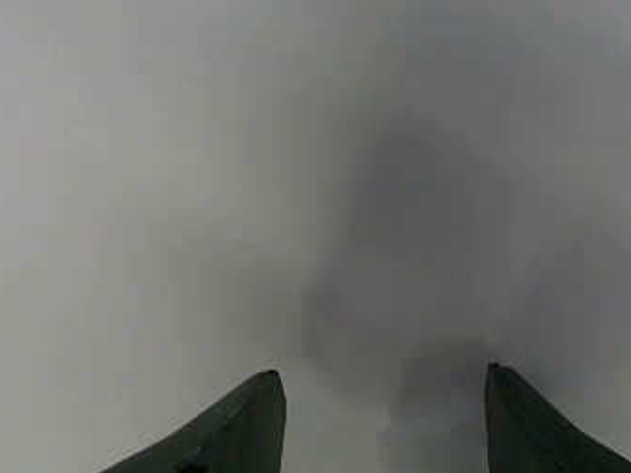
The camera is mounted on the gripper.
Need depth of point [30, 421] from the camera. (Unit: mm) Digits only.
209
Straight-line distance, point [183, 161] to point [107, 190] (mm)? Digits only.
23
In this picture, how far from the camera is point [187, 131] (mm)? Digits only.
167
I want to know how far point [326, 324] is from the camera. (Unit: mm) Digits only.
162
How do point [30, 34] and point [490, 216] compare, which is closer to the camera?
point [490, 216]
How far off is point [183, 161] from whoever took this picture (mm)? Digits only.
169
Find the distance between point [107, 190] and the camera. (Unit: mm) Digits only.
180
